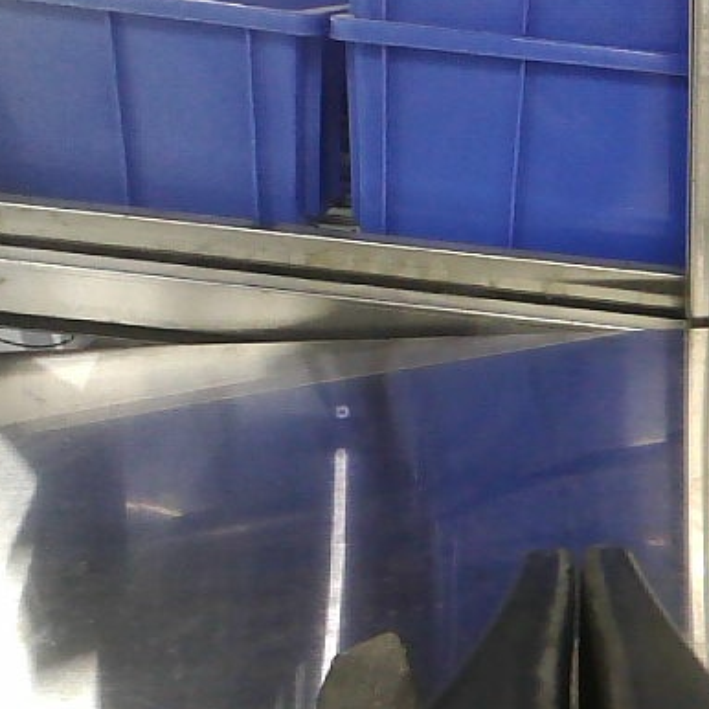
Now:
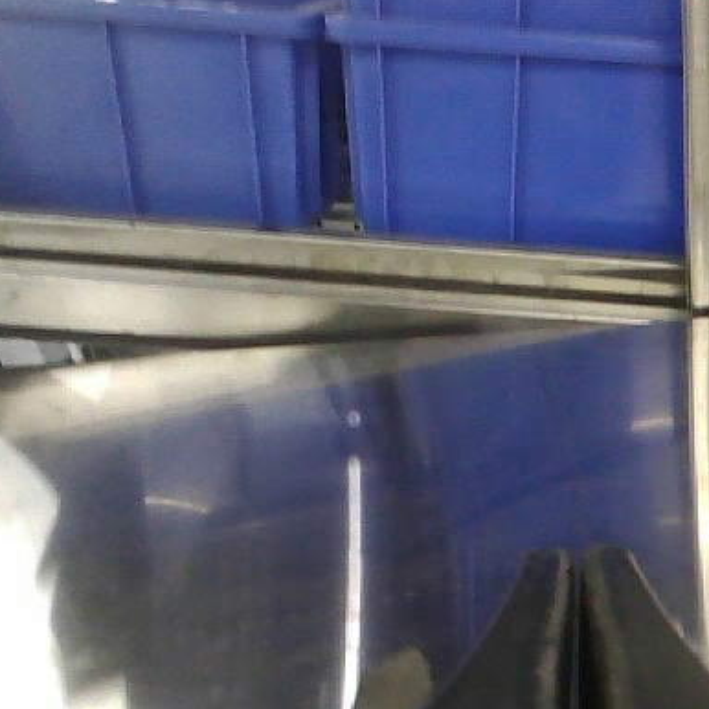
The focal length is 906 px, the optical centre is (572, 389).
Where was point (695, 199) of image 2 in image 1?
[696, 206]
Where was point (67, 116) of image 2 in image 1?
[66, 105]
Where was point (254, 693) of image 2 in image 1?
[223, 678]
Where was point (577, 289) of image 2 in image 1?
[574, 296]
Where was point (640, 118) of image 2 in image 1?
[643, 127]
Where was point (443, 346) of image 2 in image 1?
[436, 347]
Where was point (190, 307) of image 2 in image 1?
[180, 300]
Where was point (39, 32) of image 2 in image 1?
[42, 19]
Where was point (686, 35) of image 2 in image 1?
[692, 41]
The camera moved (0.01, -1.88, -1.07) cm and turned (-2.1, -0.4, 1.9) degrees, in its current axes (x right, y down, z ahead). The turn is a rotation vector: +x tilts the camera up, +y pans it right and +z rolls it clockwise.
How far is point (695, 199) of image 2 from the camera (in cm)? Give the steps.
Same point in image 1: (696, 206)
Lens distortion: small
Corrected for the turn = (696, 206) rotated by (2.1, 0.4, -1.9) degrees = (697, 167)
Parallax in y = 167 - 199 = -32 px
Pixels from centre = 167 - 389 = -222 px
Depth = (focal length * move down - pixels from centre * move ahead) / parallax = (906 * (-1.88) - (-222) * (-1.07)) / (-32) = (-1703.28 - 237.54) / (-32) = -1940.82 / (-32) = 60.7 cm
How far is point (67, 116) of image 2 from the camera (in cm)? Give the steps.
Same point in image 1: (66, 105)
Lens distortion: small
Corrected for the turn = (66, 105) rotated by (2.1, 0.4, -1.9) degrees = (59, 86)
Parallax in y = 86 - 116 = -30 px
Pixels from centre = 86 - 389 = -303 px
Depth = (focal length * move down - pixels from centre * move ahead) / parallax = (906 * (-1.88) - (-303) * (-1.07)) / (-30) = (-1703.28 - 324.21) / (-30) = -2027.49 / (-30) = 67.6 cm
